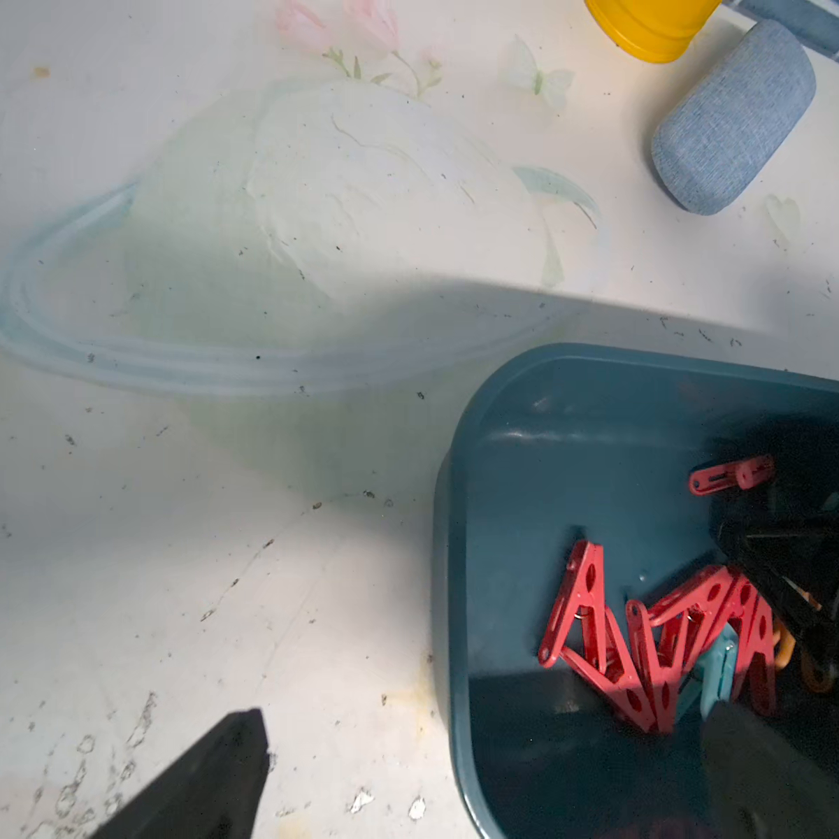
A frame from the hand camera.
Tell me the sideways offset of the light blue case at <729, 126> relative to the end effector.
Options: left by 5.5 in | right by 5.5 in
right by 5.5 in
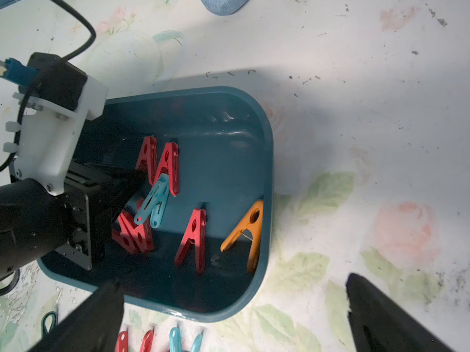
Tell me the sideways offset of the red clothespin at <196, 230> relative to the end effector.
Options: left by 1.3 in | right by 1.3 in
left by 1.3 in
